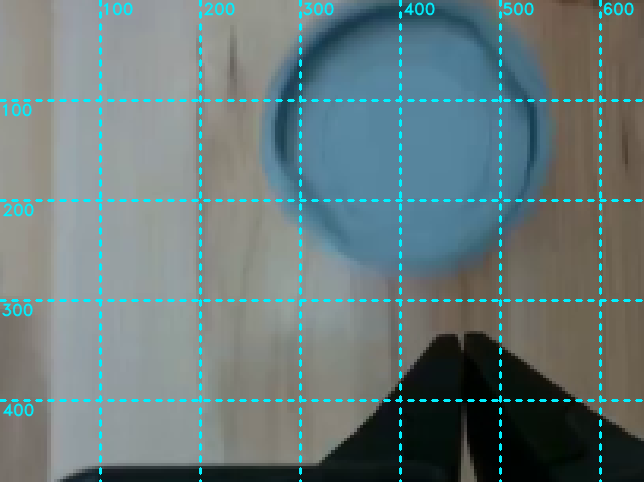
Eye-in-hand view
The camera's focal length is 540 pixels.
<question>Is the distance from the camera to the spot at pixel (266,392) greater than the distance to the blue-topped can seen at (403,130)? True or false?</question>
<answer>true</answer>
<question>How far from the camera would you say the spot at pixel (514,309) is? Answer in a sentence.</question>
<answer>I'd estimate 5.5 inches.</answer>
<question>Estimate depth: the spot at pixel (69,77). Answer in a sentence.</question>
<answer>It's about 6.9 inches away.</answer>
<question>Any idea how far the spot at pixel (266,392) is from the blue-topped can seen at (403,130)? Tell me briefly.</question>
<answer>Roughly 3.2 inches.</answer>
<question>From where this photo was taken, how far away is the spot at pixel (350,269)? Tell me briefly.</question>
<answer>6.0 inches or so.</answer>
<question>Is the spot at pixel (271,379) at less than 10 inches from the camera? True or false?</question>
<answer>true</answer>
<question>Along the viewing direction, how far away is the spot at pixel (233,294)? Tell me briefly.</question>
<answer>About 6.2 inches from the camera.</answer>
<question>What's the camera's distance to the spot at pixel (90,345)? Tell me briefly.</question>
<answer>Maybe 6.5 inches.</answer>
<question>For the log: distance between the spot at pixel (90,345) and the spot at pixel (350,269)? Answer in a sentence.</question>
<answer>My estimate is 3.1 inches.</answer>
